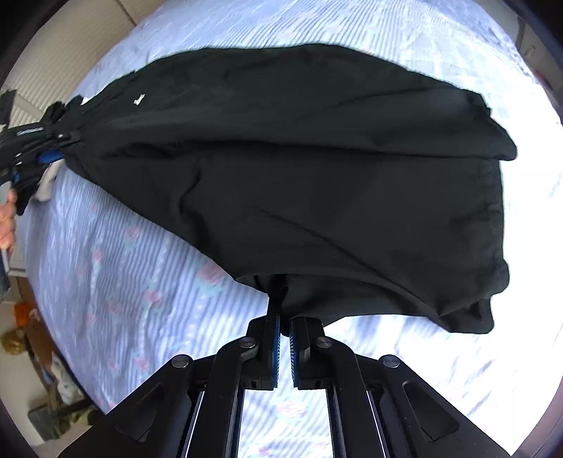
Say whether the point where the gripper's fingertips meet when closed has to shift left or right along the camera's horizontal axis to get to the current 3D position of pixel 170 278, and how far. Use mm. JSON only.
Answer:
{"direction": "left", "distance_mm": 116}

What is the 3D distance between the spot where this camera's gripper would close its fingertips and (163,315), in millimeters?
149

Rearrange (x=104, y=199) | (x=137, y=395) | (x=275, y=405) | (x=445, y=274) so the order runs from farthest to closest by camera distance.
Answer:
(x=104, y=199) > (x=275, y=405) > (x=445, y=274) > (x=137, y=395)

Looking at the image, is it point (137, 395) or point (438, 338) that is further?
point (438, 338)

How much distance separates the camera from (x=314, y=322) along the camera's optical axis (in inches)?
3.89

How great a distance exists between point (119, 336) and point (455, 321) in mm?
384

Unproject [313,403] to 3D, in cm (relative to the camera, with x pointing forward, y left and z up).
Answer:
(17.0, -2.9, -16.1)

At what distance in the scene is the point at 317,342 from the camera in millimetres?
79

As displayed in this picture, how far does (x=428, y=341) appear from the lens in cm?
16.2

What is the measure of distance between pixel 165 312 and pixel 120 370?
0.150 metres

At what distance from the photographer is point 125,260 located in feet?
0.673

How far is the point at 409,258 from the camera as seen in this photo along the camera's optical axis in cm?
14.8

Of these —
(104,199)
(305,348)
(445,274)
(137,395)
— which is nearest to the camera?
(137,395)

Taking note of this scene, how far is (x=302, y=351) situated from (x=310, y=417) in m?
0.166

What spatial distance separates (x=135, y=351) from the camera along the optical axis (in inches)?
7.60

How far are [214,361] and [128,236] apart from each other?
0.706ft

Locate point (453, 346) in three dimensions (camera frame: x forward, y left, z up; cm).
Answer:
(15.7, -18.0, -11.1)

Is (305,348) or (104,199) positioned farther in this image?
(104,199)

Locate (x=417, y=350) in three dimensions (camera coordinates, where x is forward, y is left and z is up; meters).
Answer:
(0.162, -0.130, -0.106)

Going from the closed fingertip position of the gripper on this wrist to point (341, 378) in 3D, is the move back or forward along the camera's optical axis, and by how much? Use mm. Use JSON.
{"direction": "back", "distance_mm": 71}

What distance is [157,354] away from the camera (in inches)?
7.55

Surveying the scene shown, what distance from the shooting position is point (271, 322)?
3.89 inches

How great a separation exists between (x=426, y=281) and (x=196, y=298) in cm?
20.6

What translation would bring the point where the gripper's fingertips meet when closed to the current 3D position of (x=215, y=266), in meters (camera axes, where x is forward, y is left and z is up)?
(0.062, 0.064, 0.013)

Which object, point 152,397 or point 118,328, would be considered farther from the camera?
point 118,328

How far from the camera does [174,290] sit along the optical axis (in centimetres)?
19.4

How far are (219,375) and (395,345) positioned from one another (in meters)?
0.171
